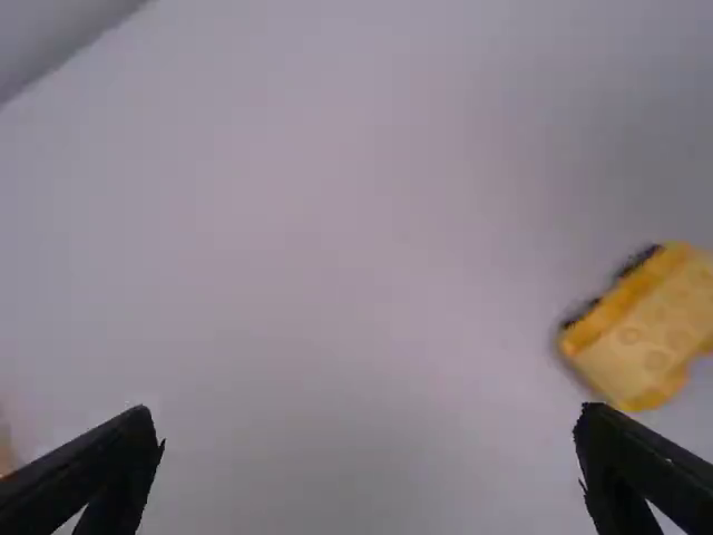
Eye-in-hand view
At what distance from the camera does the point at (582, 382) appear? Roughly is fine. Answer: around 10 in
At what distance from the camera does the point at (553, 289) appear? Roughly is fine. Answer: around 10 in
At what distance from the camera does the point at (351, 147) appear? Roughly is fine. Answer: around 12 in
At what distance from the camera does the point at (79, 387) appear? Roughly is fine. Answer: around 11 in
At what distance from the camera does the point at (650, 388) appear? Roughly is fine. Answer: around 8 in
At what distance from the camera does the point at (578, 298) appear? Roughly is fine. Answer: around 10 in
